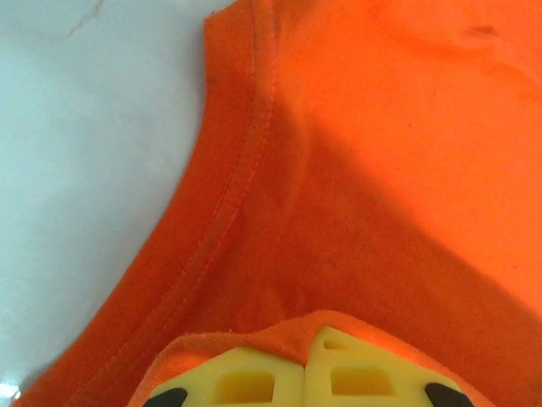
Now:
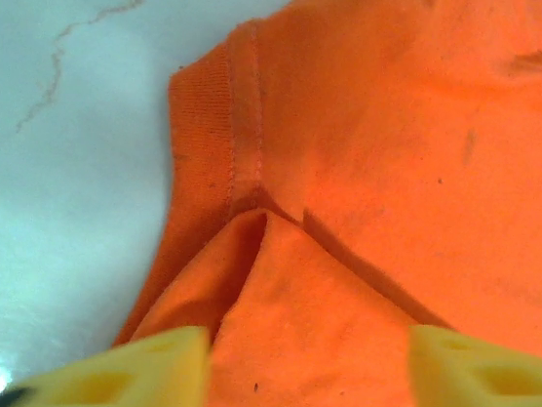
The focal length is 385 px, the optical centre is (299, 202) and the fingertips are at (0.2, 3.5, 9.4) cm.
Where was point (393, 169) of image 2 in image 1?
[374, 111]
